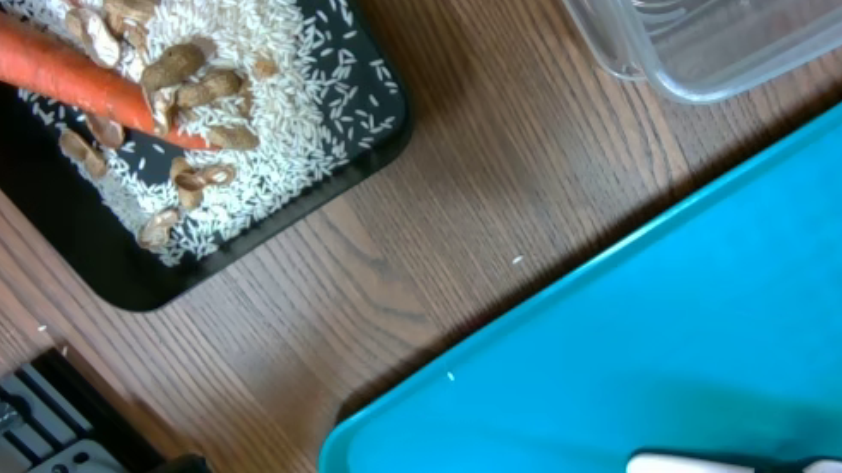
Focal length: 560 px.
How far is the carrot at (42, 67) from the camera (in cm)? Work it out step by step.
Real size ≈ 2.6 cm
Endpoints: (33, 91), (54, 38)
Size in the image = √((54 − 33)² + (91 − 38)²) = 57 px
Depth = focal length × real size / size in the image = 560 × 2.6 / 57 = 25.5 cm
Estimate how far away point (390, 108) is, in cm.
27.5
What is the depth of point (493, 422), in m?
0.34
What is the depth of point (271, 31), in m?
0.26
